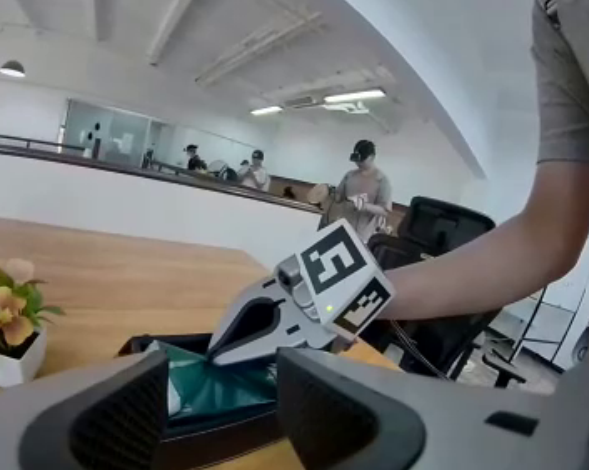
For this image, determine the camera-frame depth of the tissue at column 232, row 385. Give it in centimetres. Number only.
23.7
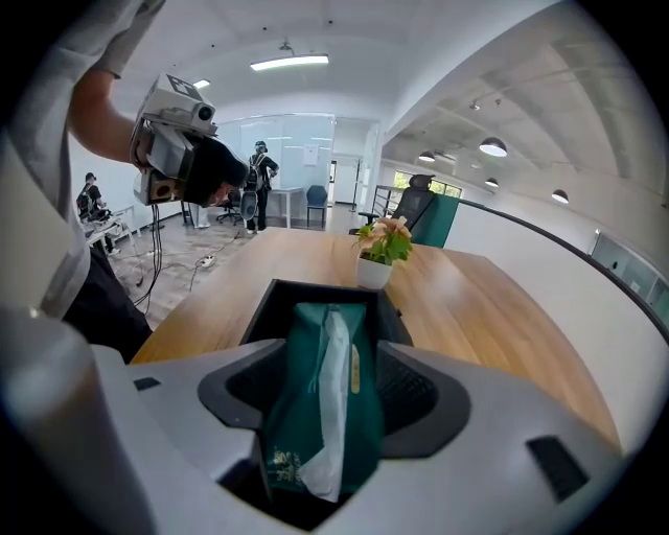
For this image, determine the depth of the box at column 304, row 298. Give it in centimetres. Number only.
17.4
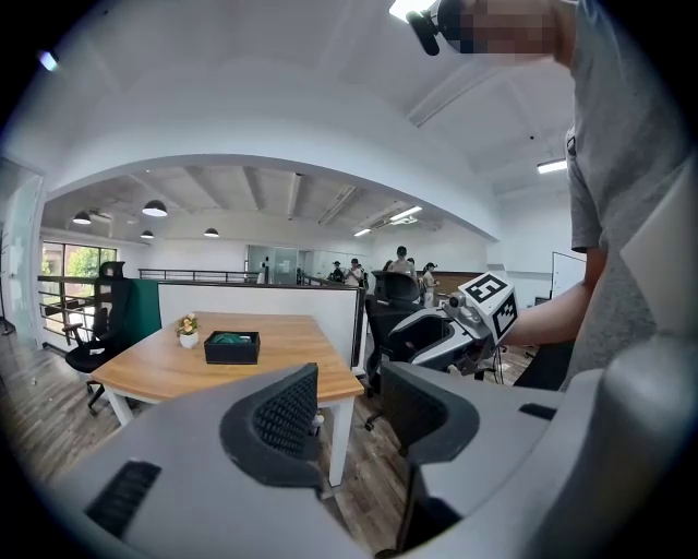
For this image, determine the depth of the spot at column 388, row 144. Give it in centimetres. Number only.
174.3
